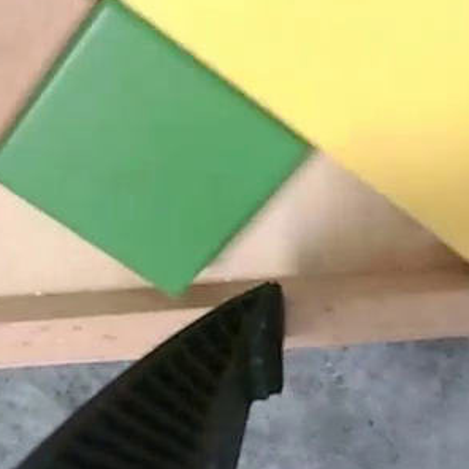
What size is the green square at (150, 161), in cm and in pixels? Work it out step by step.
Real size ≈ 3.7 cm
Endpoints: (45, 81), (239, 228)
Size in pixels = √((239 − 45)² + (228 − 81)²) = 243 px
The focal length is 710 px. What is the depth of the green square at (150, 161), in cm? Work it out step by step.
Depth = focal length × real size / size in pixels = 710 × 3.7 / 243 = 10.8 cm
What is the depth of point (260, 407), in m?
0.138
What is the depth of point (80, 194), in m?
0.115
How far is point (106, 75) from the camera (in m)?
0.106
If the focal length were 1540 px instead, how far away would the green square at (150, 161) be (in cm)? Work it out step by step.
Depth = focal length × real size / size in pixels = 1540 × 3.7 / 243 = 23.4 cm
